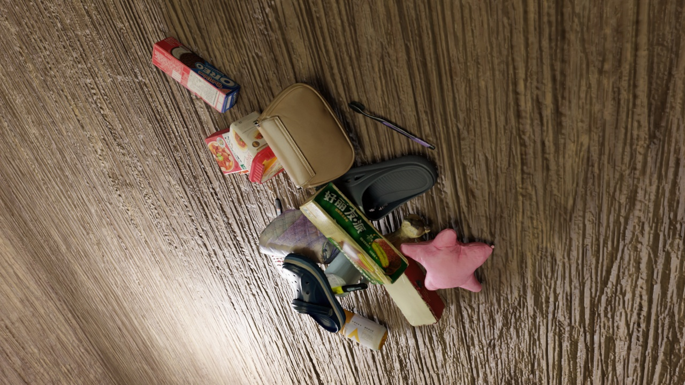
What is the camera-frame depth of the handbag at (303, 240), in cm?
116.6
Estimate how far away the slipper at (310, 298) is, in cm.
112.3
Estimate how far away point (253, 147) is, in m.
1.028
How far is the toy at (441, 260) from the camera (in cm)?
101.6
